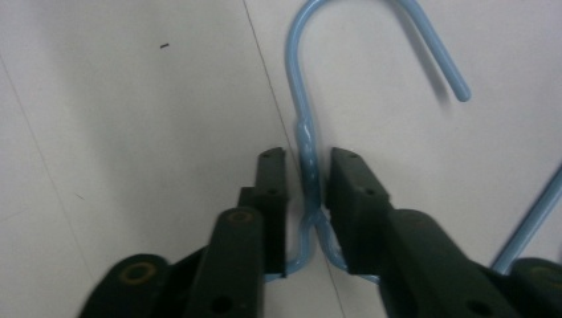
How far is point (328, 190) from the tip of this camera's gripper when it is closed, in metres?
0.01

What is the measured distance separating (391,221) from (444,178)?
56 millimetres

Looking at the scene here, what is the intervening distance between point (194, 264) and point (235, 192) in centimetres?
4.6

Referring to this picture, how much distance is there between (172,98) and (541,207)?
0.471 ft

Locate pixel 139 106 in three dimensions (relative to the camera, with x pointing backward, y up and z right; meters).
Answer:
(-0.106, 0.019, -0.052)

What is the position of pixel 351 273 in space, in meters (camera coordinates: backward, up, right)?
(-0.075, -0.030, 0.019)

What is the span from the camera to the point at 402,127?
106 mm

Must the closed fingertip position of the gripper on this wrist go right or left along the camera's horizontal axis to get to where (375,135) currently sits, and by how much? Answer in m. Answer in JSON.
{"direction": "right", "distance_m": 0.026}

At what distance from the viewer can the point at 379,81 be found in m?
0.10

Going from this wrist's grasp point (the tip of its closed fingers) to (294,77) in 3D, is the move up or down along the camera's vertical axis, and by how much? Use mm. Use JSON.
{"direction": "up", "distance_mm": 36}

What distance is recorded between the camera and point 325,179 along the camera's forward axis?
4.27 inches

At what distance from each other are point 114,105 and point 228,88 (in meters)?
0.04

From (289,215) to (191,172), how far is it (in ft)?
0.13

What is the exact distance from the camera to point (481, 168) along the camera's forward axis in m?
0.11

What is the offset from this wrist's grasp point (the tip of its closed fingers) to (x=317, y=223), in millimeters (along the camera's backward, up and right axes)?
(3, -18, 5)

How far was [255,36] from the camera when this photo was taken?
4.03 inches

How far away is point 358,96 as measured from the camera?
105mm

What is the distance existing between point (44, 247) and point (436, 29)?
0.557ft

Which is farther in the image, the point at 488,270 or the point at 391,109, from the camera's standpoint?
the point at 391,109

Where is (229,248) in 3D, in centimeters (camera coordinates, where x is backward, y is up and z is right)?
(-5.7, -1.8, -1.0)

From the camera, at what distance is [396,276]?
0.196ft

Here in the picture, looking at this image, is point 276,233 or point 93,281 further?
point 93,281

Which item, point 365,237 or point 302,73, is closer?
point 365,237

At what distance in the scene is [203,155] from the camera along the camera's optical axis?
10.8 cm

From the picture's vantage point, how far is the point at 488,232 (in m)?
0.11
